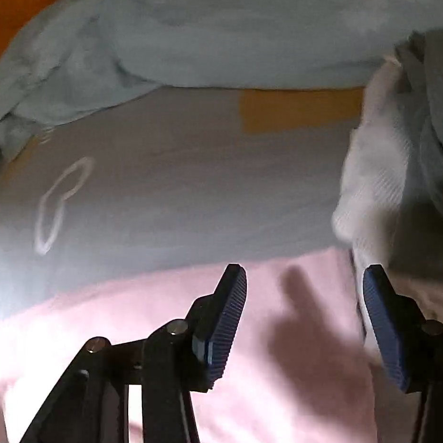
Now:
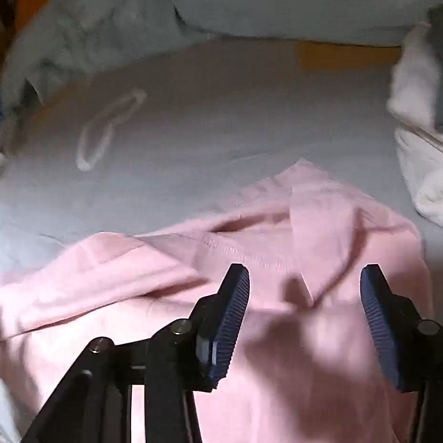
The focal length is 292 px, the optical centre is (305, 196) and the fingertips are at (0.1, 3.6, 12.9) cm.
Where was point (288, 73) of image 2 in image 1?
[233, 136]
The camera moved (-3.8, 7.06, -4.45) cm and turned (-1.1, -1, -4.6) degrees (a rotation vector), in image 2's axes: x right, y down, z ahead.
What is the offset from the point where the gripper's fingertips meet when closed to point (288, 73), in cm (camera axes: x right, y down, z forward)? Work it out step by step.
Same point in image 1: (233, 136)
Lens distortion: too large to triangulate
Depth by eye ≈ 29.5 cm
Right of the camera ≈ -1.8 cm
Down from the camera ≈ -13.2 cm
Offset = (right, down, depth) - fingertips = (-1.8, -13.2, 29.5) - (0.1, 3.6, 12.9) = (-1.9, -16.8, 16.6) cm
Between the fingers? no
